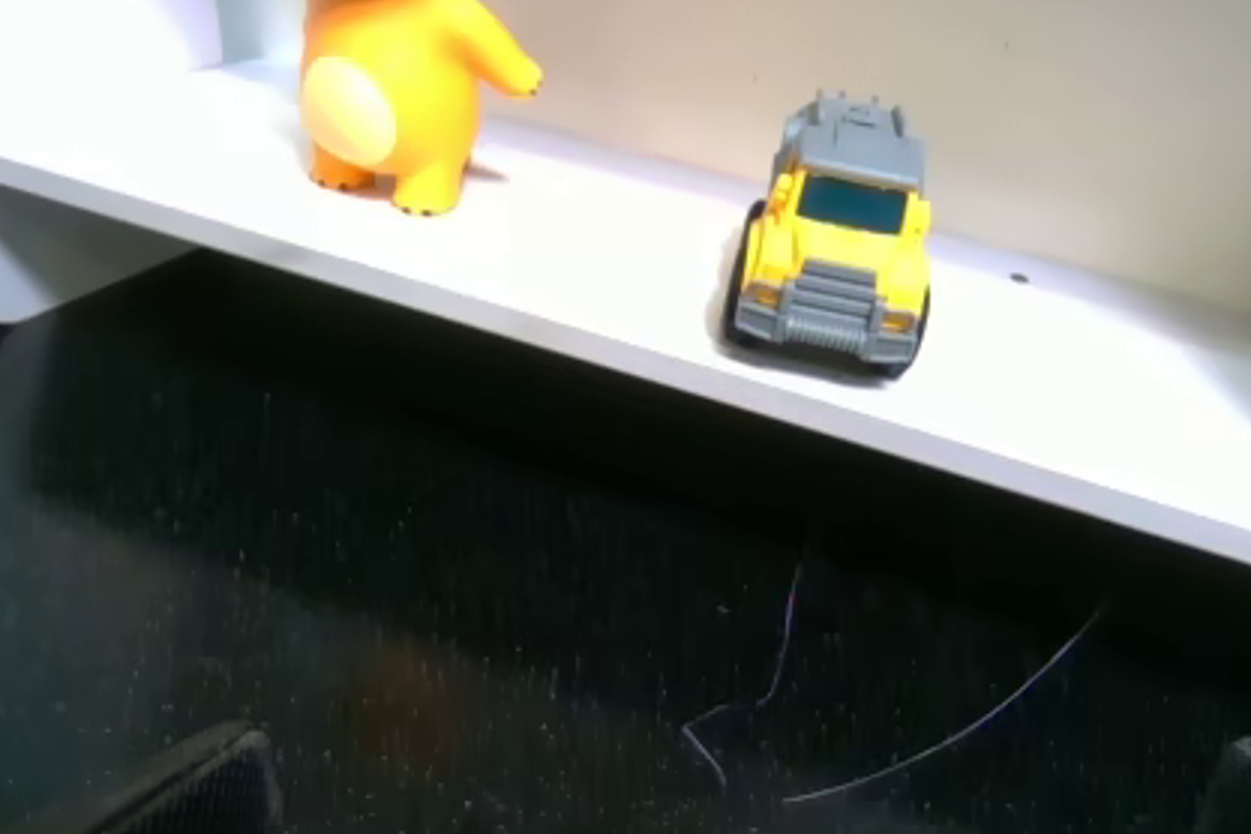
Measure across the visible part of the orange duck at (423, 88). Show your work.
Physical size ≈ 8.6 cm
Endpoints: (301, 88), (538, 88)
Apparent size = 538 − 301 = 237 px
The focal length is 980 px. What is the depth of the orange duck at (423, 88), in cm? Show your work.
Distance from the camera = focal length × physical size / apparent size = 980 × 8.6 / 237 = 35.6 cm
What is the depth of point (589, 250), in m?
0.371
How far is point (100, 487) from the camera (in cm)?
35.7
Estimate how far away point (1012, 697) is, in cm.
33.8
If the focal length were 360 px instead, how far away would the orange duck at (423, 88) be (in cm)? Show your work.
Distance from the camera = focal length × physical size / apparent size = 360 × 8.6 / 237 = 13.1 cm
